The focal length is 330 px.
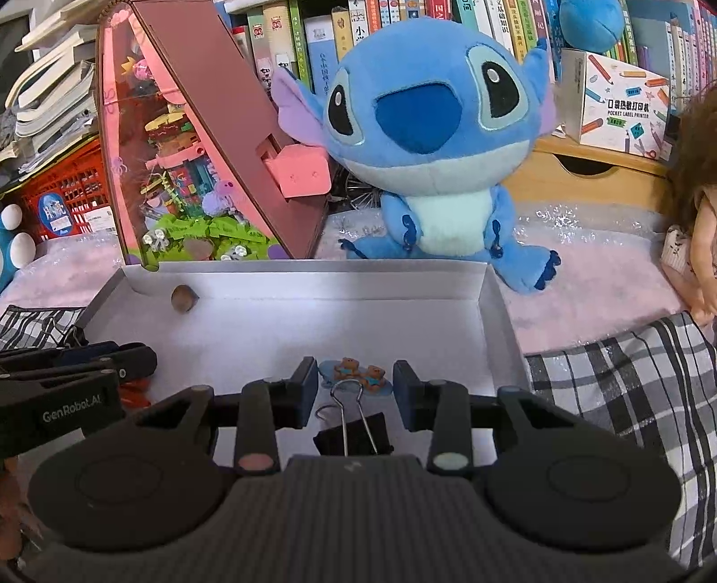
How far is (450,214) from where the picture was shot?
8.28 inches

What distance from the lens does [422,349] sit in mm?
191

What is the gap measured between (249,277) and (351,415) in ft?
0.395

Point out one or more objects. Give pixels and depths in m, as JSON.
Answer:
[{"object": "small blue bear-figure plaque", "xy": [357, 369], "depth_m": 0.172}, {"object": "black binder clip", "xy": [351, 433], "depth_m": 0.143}, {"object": "blue plush", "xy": [429, 149], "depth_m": 0.169}]

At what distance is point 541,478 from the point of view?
46 mm

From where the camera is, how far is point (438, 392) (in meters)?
0.091

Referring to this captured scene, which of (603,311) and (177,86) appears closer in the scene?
(177,86)

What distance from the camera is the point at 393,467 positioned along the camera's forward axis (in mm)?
55

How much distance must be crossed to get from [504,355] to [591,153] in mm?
235

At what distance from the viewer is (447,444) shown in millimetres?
62

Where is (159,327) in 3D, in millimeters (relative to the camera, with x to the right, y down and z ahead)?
(-148, 32, 222)

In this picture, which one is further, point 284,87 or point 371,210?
point 371,210

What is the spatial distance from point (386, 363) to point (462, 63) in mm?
172

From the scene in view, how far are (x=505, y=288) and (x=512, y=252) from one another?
0.093ft

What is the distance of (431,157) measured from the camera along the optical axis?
0.173m

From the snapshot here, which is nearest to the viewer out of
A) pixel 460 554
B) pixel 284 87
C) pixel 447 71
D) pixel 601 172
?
pixel 460 554

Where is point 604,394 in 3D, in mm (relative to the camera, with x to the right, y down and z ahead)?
(146, 64, 147)

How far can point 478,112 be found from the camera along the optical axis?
0.152 meters
